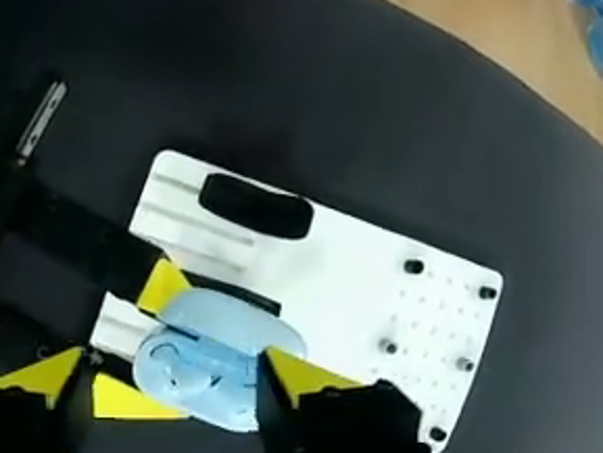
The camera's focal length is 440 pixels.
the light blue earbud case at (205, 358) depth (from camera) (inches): 5.1
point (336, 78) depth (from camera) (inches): 12.7
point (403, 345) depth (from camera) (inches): 12.6
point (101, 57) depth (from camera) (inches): 10.6
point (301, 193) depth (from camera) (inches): 12.2
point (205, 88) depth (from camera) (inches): 11.5
